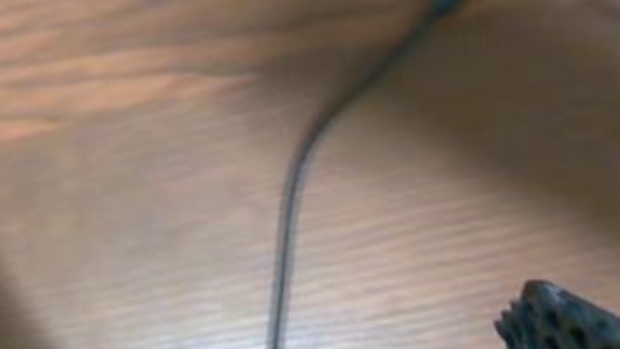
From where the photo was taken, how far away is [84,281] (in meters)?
0.263

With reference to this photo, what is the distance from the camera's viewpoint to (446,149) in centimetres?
27.0

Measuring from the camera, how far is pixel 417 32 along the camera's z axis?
0.276m

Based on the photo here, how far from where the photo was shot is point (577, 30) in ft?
0.905

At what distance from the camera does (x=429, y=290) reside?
0.861 feet

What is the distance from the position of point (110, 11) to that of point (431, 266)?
200 millimetres

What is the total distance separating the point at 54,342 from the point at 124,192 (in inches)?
3.12

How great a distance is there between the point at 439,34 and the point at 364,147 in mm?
64

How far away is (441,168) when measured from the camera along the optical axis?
0.269m

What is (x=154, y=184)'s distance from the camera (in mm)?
269

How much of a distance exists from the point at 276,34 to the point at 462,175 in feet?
0.358

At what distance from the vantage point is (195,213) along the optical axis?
267 millimetres

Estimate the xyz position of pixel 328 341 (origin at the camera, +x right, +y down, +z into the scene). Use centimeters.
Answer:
(0.7, 7.4, 26.0)

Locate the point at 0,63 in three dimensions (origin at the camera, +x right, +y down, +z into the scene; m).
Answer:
(-0.164, -0.059, 0.276)
